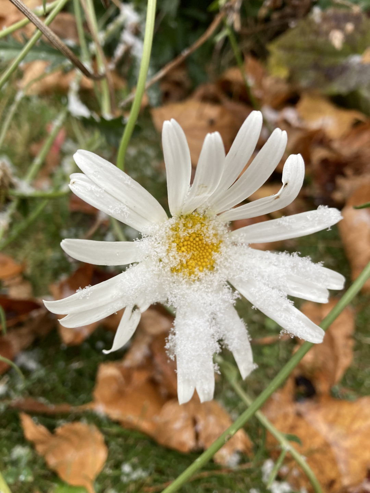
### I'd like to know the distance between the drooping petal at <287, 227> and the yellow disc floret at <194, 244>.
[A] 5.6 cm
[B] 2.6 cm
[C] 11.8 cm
[B] 2.6 cm

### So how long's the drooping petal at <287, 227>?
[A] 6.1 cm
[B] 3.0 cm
[B] 3.0 cm

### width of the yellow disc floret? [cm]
1.8 cm

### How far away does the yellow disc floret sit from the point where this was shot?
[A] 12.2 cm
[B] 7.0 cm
[A] 12.2 cm

